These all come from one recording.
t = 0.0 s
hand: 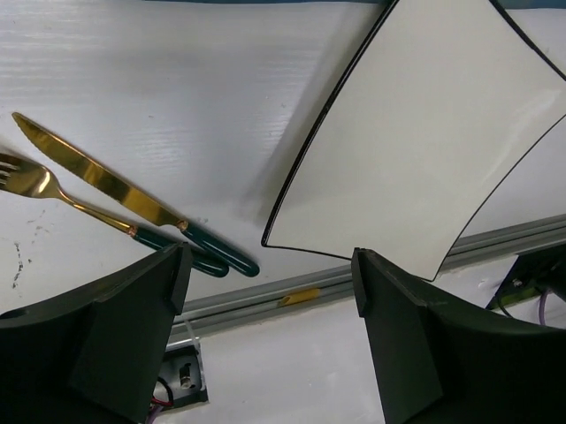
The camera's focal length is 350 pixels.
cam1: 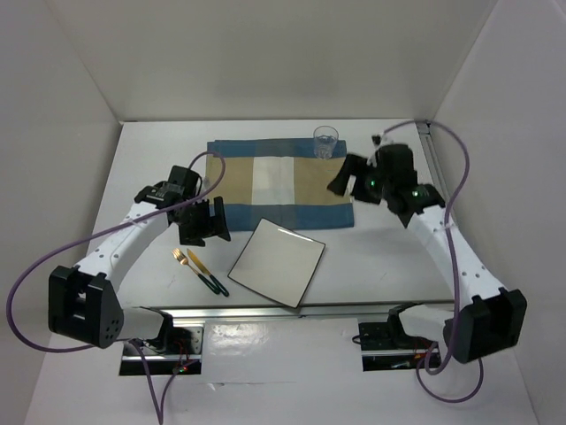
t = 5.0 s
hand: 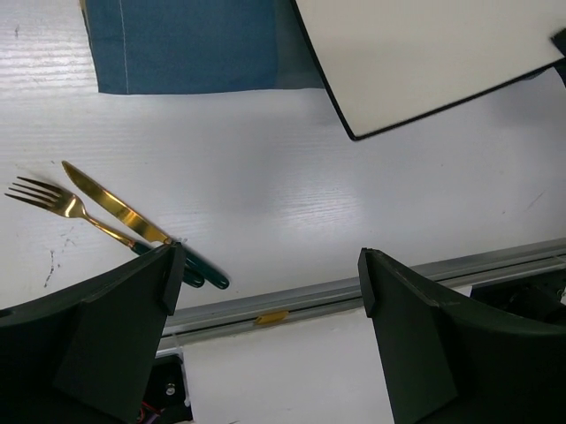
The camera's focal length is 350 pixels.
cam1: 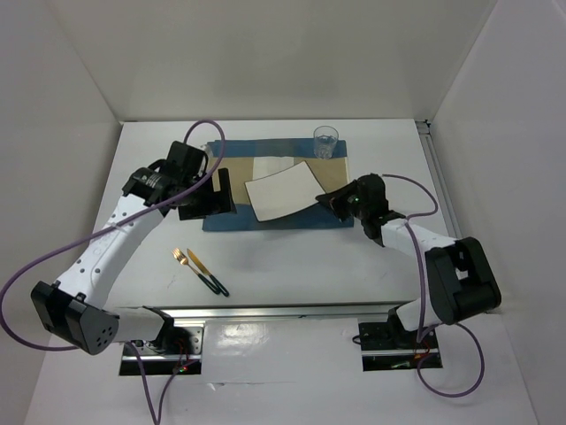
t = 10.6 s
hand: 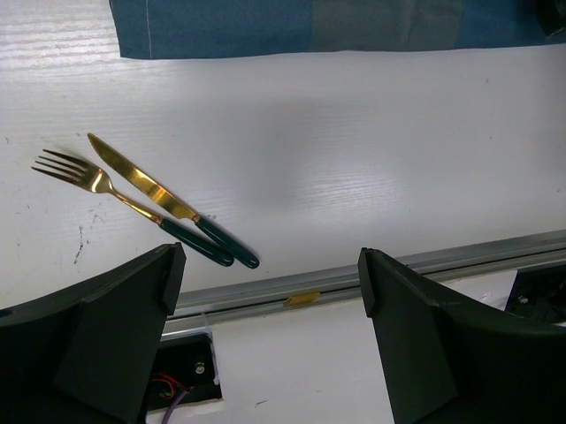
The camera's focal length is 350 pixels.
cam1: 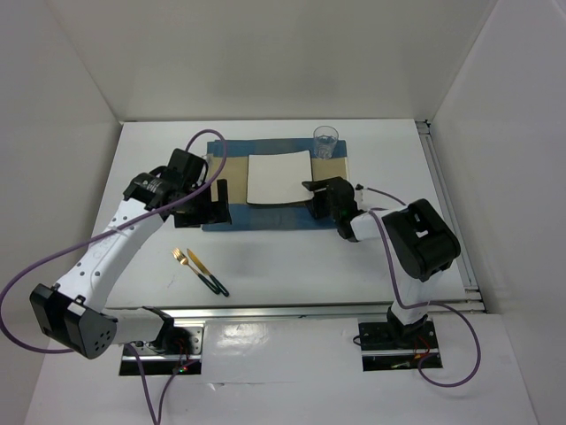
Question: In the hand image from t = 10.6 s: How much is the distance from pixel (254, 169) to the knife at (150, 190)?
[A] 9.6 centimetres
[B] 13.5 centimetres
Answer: A

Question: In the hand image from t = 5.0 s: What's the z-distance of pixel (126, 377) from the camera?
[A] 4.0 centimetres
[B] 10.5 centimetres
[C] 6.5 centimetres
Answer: B

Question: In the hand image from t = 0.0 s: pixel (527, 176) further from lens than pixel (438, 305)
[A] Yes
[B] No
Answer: A

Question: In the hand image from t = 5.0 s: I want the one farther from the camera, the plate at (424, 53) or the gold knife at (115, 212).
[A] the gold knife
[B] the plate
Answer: A

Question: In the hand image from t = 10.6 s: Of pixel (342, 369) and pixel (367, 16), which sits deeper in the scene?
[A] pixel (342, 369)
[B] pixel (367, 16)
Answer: A

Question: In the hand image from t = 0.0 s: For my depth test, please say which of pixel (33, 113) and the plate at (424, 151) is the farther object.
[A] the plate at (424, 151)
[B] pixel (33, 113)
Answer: A

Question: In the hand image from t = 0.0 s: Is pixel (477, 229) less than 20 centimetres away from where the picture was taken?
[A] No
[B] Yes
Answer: A

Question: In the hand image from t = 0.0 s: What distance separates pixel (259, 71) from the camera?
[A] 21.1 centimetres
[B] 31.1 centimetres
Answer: A

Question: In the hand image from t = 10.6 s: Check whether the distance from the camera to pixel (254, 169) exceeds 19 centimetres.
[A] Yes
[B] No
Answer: A

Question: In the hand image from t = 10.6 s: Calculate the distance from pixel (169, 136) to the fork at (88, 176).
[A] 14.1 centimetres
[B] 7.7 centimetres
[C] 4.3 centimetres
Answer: B

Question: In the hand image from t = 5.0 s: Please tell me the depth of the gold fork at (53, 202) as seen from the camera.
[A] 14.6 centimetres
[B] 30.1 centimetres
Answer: B

